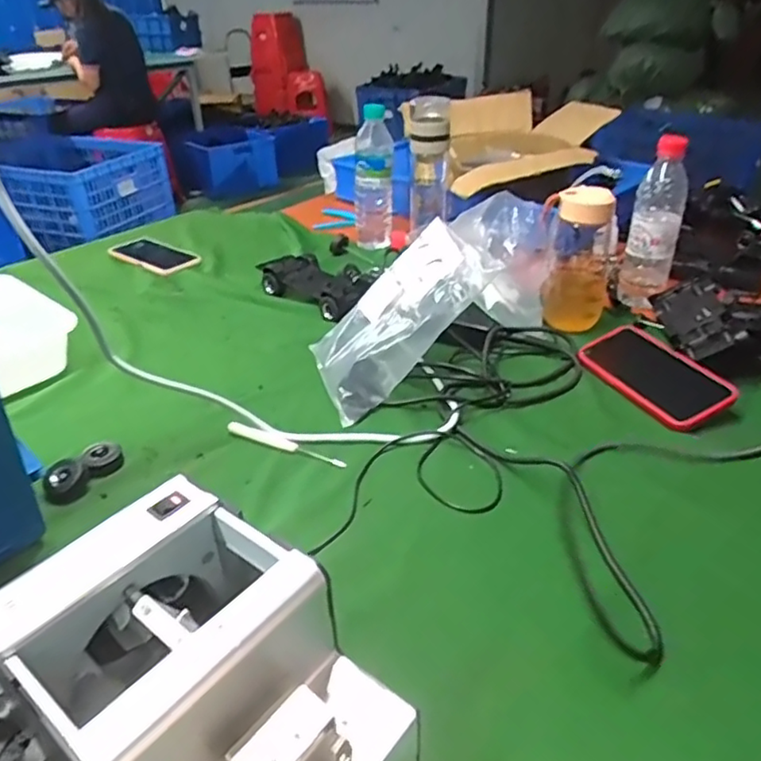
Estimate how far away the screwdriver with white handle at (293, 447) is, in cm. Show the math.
Opposite edges: (227, 427), (345, 463)
Physical size across the line of sight ≈ 12.3 cm
Size in pixels = √((345 − 227)² + (463 − 427)²) = 123 px
Focal length ≈ 620 px
Distance from the camera = focal length × physical size ÷ size in pixels = 620 × 12.3 ÷ 123 = 62.0 cm
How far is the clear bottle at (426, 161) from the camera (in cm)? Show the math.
Opposite edges: (416, 97), (416, 238)
Physical size across the line of sight ≈ 23.9 cm
Size in pixels = 238 − 97 = 141 px
Distance from the camera = focal length × physical size ÷ size in pixels = 620 × 23.9 ÷ 141 = 105.1 cm
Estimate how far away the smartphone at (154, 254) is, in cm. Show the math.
Opposite edges: (108, 250), (201, 261)
Physical size across the line of sight ≈ 15.9 cm
Size in pixels = √((201 − 108)² + (261 − 250)²) = 94 px
Distance from the camera = focal length × physical size ÷ size in pixels = 620 × 15.9 ÷ 94 = 104.9 cm
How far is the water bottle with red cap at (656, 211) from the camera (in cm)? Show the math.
Opposite edges: (675, 134), (636, 310)
Physical size across the line of sight ≈ 24.4 cm
Size in pixels = √((675 − 636)² + (310 − 134)²) = 180 px
Distance from the camera = focal length × physical size ÷ size in pixels = 620 × 24.4 ÷ 180 = 84.0 cm
